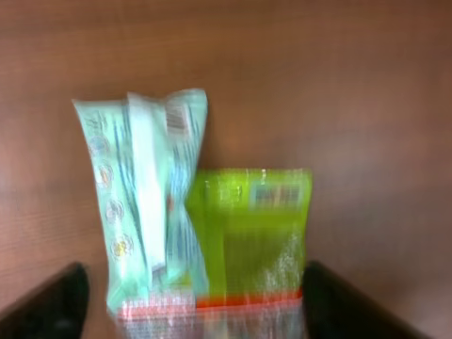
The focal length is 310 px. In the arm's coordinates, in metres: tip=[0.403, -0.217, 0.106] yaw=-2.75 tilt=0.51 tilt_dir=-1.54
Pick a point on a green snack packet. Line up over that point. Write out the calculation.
Green snack packet: at (248, 203)
Spot straight below the gripper: (162, 221)
Offset right in the image ≈ 0.061 m
Offset up in the image ≈ 0.013 m
Image right, in the arm's axes = (cos(yaw), sin(yaw)) = (cos(-2.75), sin(-2.75)) = (-0.924, -0.382)
Image up, in the arm's axes = (-sin(yaw), cos(yaw)) = (0.382, -0.924)
Move = offset right × image right + offset up × image up = 0.061 × (-0.924, -0.382) + 0.013 × (0.382, -0.924) = (-0.051, -0.035) m
Target = tip + move = (0.403, -0.217) + (-0.051, -0.035) = (0.352, -0.252) m
Length of the move = √((-0.051)² + (-0.035)²) = 0.062 m
Lined up before moving (within 0.02 m)? 0.062 ≥ 0.02, so no
